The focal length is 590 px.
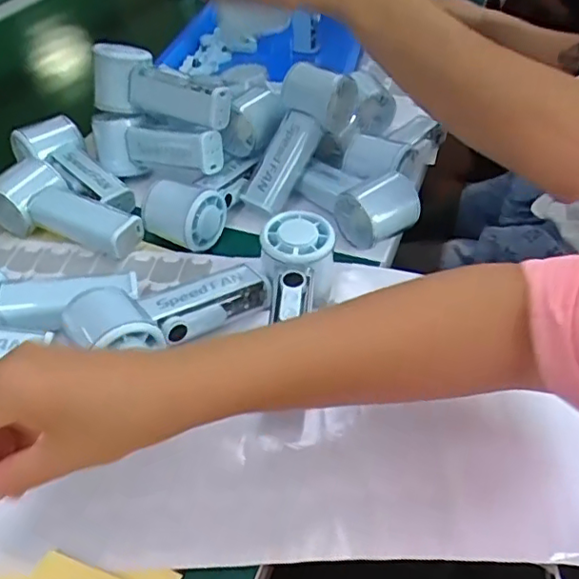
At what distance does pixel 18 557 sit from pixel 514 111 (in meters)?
0.448

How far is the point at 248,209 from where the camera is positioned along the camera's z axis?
59.4 centimetres

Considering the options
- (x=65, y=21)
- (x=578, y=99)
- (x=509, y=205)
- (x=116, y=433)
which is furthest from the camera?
(x=65, y=21)

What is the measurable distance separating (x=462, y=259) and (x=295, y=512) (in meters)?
0.550

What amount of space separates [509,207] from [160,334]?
2.144 feet

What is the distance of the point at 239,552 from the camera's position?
1.119 ft

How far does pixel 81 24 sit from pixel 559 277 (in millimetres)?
1909

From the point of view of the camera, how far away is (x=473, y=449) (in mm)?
394

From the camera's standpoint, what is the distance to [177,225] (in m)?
0.528

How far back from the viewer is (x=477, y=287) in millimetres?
343

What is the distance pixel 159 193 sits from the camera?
53.9 cm

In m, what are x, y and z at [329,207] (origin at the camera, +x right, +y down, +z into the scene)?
(0.040, -0.081, 0.579)

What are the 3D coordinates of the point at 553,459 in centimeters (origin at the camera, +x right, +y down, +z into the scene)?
(18.4, 11.8, 40.9)

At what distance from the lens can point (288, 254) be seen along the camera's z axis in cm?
44.5

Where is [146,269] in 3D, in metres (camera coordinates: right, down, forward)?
(-0.127, -0.018, 0.523)

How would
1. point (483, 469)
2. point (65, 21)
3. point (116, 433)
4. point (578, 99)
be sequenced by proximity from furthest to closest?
point (65, 21)
point (578, 99)
point (483, 469)
point (116, 433)

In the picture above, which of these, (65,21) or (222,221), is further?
(65,21)

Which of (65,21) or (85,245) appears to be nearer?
(85,245)

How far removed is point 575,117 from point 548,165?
37mm

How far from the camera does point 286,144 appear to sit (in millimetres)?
580

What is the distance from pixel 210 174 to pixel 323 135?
0.393 ft

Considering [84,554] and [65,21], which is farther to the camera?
[65,21]

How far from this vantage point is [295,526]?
34.8cm
